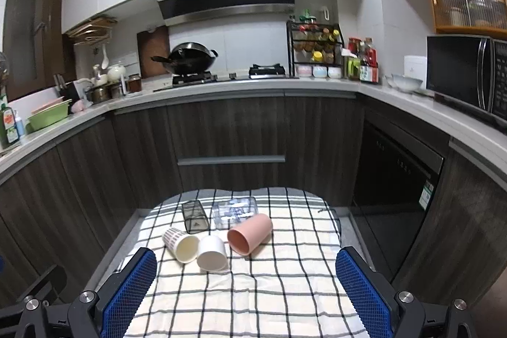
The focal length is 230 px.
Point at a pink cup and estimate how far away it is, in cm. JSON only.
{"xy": [247, 235], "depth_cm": 50.4}
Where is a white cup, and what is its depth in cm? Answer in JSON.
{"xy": [211, 258], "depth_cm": 47.4}
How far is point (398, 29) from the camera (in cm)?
74.9
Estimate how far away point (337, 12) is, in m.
1.051
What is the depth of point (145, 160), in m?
1.221
